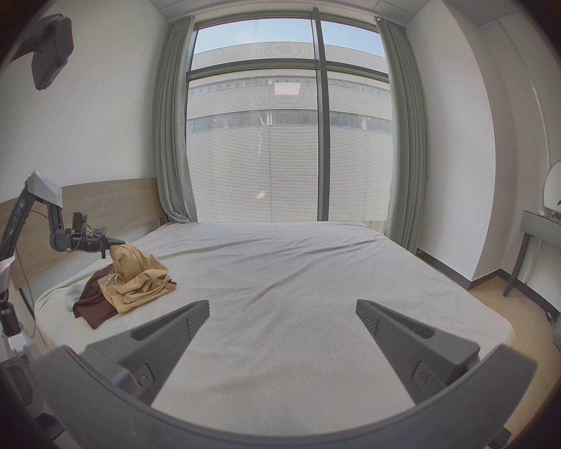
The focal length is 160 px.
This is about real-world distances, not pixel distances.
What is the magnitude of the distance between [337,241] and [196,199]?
1417mm

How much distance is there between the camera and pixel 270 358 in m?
0.30

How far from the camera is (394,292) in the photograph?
47.4cm

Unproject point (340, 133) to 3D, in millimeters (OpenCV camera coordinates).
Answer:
(572, -859, 1318)

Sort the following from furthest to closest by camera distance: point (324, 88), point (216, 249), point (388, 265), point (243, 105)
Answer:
point (243, 105)
point (324, 88)
point (216, 249)
point (388, 265)

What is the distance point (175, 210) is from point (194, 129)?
847mm

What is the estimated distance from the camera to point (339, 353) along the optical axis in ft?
0.98

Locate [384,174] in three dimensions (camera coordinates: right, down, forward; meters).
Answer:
(1.066, -0.508, 1.393)

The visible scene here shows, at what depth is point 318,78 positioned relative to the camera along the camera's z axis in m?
1.21

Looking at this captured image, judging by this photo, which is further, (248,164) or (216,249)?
(248,164)

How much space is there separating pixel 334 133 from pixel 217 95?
1.26 metres

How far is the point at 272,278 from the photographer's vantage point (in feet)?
2.06

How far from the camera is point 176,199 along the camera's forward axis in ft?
4.50

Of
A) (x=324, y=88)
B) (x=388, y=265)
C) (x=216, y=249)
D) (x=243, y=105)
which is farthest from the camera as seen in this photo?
(x=243, y=105)

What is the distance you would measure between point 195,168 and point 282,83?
1.27 metres

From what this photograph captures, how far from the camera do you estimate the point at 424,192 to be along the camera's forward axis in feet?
4.18

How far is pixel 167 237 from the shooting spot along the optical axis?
1.06m

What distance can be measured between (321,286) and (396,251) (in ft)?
1.92

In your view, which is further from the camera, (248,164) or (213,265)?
(248,164)

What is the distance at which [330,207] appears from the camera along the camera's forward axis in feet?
4.89

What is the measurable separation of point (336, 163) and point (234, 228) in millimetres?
1103

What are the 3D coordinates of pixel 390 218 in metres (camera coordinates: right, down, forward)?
(1.116, -0.060, 1.399)

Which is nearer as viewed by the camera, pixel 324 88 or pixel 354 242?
pixel 354 242
